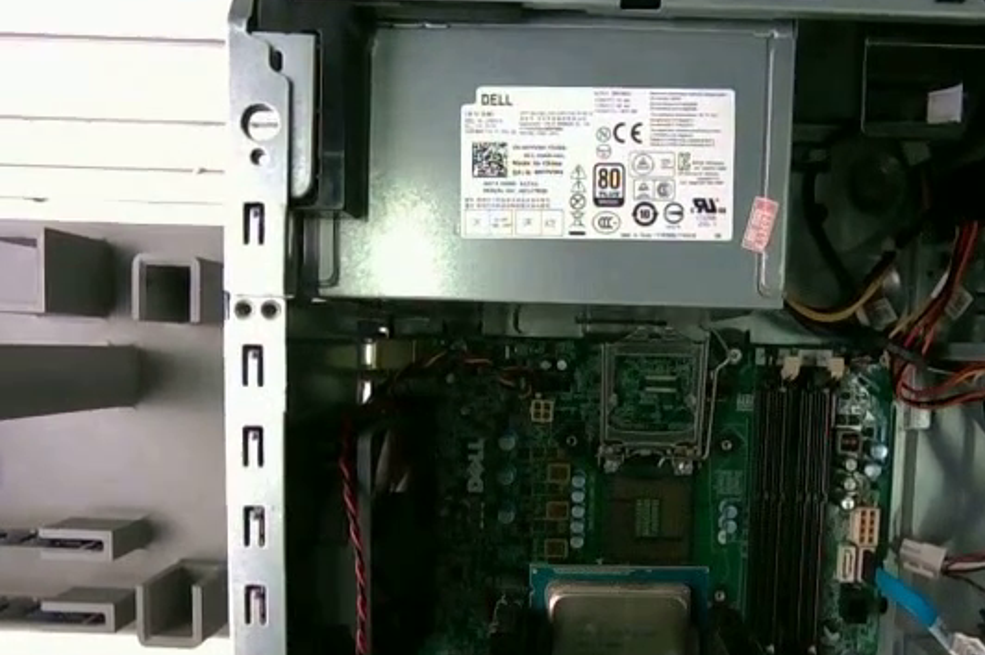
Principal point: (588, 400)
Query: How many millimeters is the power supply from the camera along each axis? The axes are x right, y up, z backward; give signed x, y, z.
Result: (-9, 67, -208)
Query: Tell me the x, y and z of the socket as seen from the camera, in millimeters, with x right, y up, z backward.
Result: (34, 2, -354)
